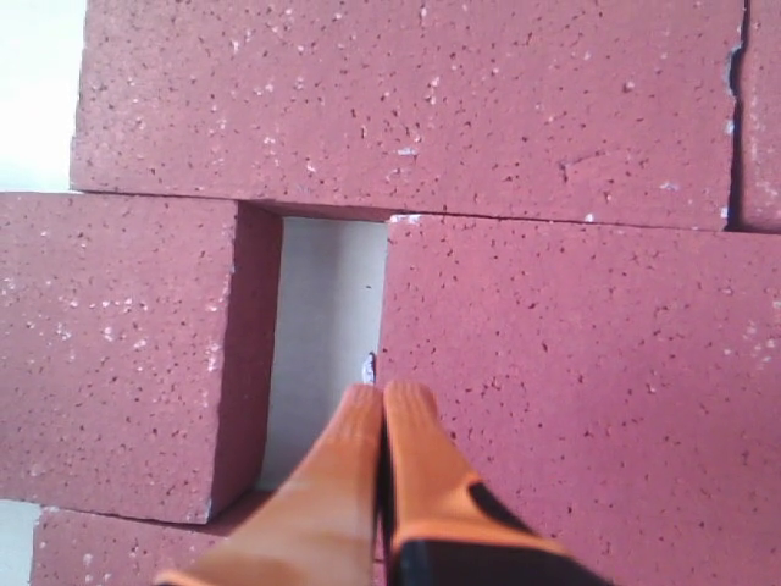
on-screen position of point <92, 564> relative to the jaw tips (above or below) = below
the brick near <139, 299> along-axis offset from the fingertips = 11.2 centimetres
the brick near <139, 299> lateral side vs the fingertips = left
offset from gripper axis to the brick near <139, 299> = left by 9.3 centimetres; down by 2.1 centimetres
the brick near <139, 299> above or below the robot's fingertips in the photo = above
